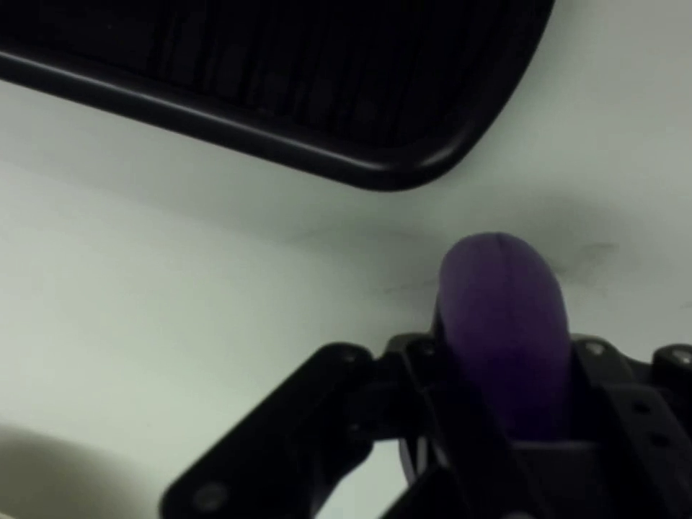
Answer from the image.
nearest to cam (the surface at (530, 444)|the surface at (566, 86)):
the surface at (530, 444)
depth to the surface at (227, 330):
8in
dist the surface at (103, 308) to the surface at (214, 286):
2in
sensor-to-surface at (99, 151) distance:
8in
